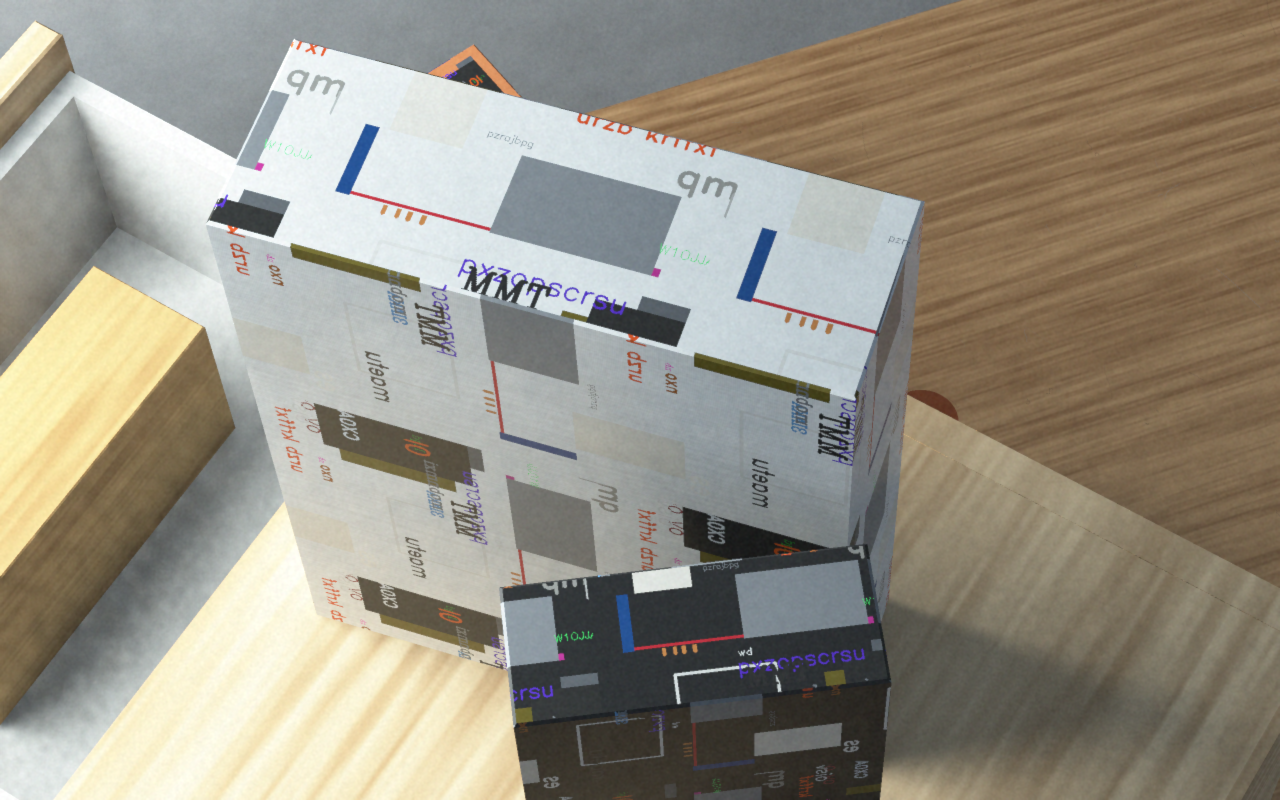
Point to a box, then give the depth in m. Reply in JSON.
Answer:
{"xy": [552, 346], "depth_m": 0.724}

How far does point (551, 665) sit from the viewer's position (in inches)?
28.28

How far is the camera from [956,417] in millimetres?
1232

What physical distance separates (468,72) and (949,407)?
244 millimetres

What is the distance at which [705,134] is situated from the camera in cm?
145.6

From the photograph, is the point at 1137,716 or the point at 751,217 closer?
the point at 751,217

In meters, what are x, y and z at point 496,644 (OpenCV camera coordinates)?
(-0.042, 0.072, 0.890)

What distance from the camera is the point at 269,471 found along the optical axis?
3.533 ft

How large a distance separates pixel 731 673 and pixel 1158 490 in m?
0.671

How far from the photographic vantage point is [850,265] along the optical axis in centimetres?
71.6

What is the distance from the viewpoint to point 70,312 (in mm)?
1029

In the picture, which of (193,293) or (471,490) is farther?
(193,293)

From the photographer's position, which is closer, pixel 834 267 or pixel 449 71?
pixel 834 267

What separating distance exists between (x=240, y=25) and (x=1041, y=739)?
791 mm

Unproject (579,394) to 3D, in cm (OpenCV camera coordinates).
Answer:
(-1.5, -0.1, 74.0)

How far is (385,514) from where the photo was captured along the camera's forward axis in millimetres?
838

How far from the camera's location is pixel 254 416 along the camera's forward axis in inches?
42.85

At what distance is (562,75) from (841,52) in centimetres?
24.7
